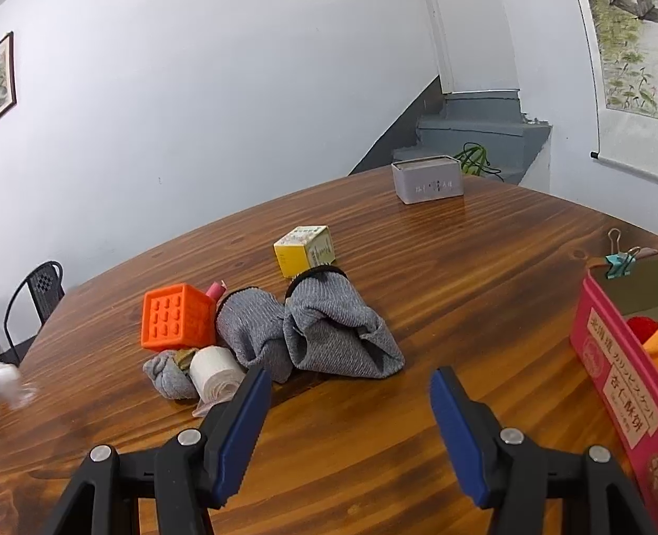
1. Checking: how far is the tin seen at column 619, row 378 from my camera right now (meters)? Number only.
0.116
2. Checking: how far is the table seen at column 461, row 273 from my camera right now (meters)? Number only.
0.302
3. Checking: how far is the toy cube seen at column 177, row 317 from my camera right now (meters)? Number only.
0.251
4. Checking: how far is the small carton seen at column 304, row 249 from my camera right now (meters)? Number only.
0.342
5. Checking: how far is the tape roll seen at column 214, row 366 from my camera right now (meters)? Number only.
0.207
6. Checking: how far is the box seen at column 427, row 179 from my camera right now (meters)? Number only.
0.493
